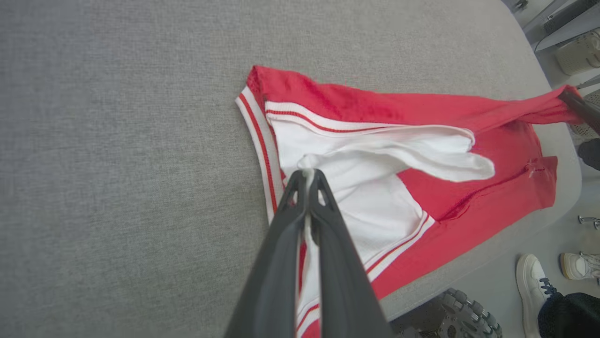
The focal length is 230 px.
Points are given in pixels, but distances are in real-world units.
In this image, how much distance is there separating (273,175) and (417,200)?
0.150m

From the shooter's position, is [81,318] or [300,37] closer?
[81,318]

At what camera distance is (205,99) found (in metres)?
0.171

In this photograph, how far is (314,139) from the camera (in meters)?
0.177

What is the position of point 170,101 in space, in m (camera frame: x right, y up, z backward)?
(-0.092, 0.043, -0.163)

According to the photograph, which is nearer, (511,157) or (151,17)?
(151,17)

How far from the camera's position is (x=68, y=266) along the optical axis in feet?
0.417

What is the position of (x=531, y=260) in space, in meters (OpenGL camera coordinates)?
(0.872, -0.375, -0.812)

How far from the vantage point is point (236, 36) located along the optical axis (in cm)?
19.3

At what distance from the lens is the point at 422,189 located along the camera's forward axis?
0.231 m

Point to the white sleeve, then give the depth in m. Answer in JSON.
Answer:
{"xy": [384, 155], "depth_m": 0.169}

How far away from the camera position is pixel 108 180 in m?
0.141

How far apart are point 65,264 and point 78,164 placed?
60 millimetres

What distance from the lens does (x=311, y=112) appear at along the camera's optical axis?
187 mm

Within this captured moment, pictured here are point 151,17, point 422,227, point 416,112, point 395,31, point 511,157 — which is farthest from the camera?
point 511,157

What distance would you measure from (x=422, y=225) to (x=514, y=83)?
34.4 cm

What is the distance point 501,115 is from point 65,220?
1.431 ft

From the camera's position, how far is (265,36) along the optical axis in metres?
0.202
